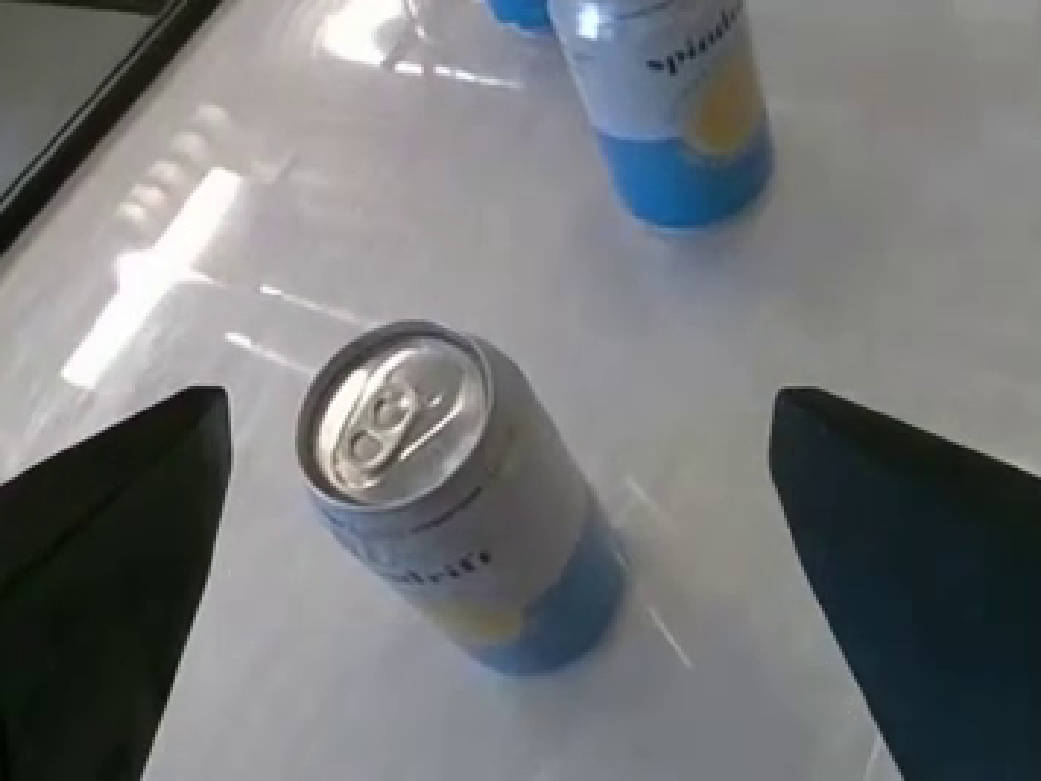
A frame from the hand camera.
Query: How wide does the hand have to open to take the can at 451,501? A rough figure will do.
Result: 6 centimetres.
